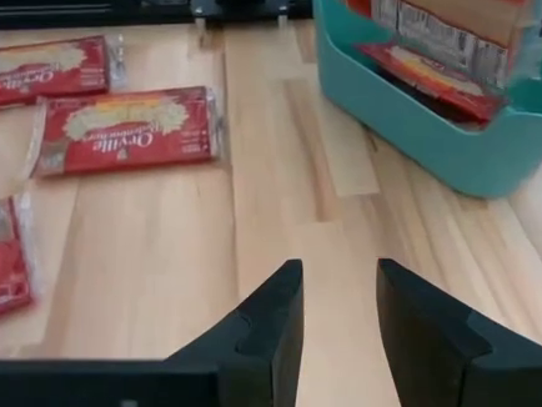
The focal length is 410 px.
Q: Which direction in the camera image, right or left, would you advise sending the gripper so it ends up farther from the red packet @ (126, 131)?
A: right
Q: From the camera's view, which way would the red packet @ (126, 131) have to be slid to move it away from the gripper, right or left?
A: left
